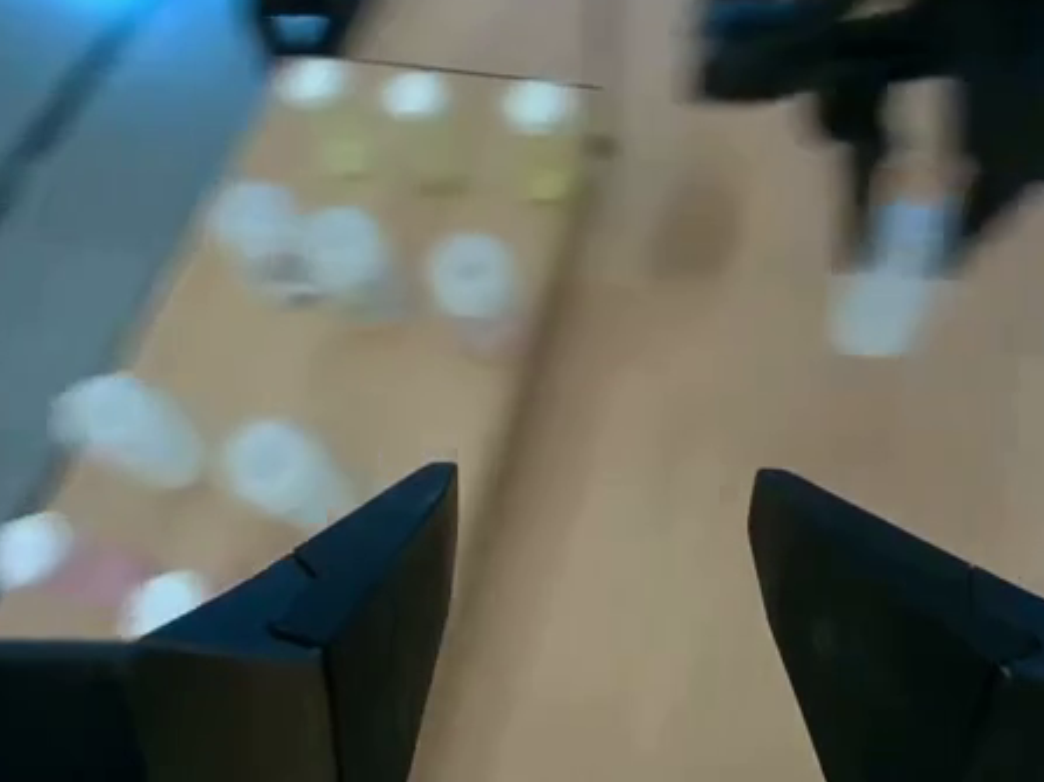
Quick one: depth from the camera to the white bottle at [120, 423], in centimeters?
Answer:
29.8 cm
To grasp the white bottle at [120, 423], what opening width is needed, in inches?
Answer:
1.4 in
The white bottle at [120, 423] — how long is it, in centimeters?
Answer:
6.0 cm
